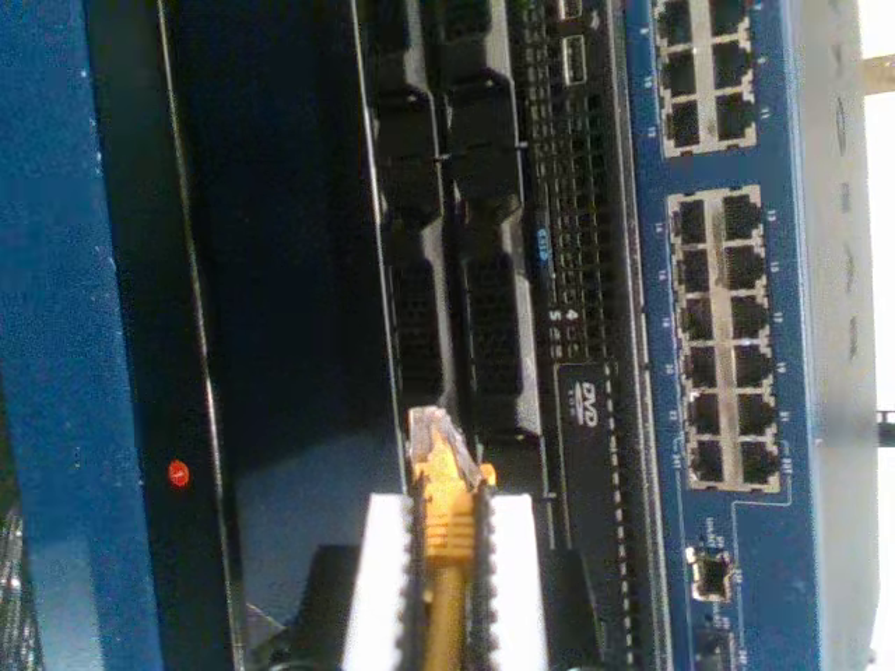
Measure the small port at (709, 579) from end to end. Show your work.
Actual size ≈ 1.5 cm
Endpoints: (709, 551), (709, 600)
Size in the image = 600 − 551 = 49 px
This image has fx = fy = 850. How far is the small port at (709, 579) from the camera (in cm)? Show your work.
Distance = focal length × actual size ÷ size in the image = 850 × 1.5 ÷ 49 = 26.0 cm
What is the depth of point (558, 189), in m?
0.25
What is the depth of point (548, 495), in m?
0.27
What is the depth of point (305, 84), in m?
0.29
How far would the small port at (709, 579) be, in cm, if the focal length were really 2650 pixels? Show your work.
Distance = focal length × actual size ÷ size in the image = 2650 × 1.5 ÷ 49 = 81.1 cm
